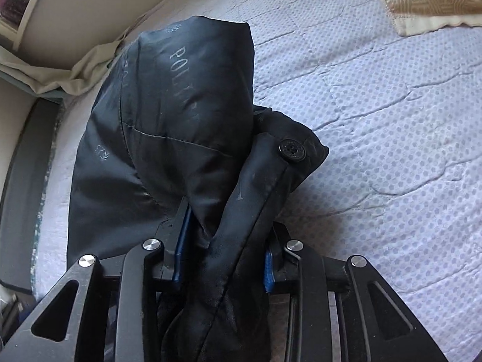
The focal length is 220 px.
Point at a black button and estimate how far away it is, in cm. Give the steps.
Position in the image: (293, 150)
Edges: (279, 144), (305, 157)
Apparent size = sqrt((305 - 279)^2 + (157 - 144)^2) = 29 px
Physical size: about 1.5 cm
Distance = focal length * physical size / apparent size = 220 * 1.5 / 29 = 11.4 cm
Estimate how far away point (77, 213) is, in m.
0.162
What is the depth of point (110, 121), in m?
0.167
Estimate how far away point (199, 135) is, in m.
0.109
